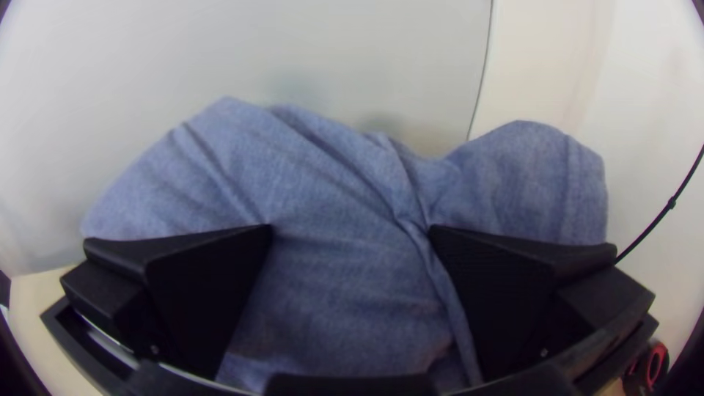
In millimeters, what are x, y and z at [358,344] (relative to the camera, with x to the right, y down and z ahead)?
(2, 75, 88)

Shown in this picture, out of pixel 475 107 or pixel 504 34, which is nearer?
pixel 504 34

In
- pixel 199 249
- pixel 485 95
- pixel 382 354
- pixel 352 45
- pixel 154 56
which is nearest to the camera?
pixel 199 249

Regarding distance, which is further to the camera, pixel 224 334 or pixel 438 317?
pixel 438 317

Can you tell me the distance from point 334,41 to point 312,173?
0.264 metres

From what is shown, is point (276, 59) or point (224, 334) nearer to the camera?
point (224, 334)

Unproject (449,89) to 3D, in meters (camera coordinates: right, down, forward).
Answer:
(0.190, -0.153, 0.450)

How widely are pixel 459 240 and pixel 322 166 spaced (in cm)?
7.6

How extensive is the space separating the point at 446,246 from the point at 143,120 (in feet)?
1.307

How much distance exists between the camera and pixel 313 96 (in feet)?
1.190

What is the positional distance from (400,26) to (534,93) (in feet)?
1.458

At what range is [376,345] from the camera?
0.088m

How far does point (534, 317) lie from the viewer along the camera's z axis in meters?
0.043

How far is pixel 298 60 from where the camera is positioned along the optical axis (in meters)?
0.319

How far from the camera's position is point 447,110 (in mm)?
482

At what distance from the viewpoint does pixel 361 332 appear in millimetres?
90

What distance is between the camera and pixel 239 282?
0.252ft

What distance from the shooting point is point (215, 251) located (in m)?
0.066

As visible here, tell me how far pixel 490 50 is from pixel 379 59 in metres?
0.253

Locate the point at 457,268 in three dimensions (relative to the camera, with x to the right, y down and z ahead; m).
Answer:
(0.039, 0.037, 0.081)

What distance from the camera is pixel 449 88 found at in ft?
1.463

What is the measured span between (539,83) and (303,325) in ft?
2.320

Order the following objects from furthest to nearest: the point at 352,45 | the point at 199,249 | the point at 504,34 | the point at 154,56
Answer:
1. the point at 504,34
2. the point at 352,45
3. the point at 154,56
4. the point at 199,249
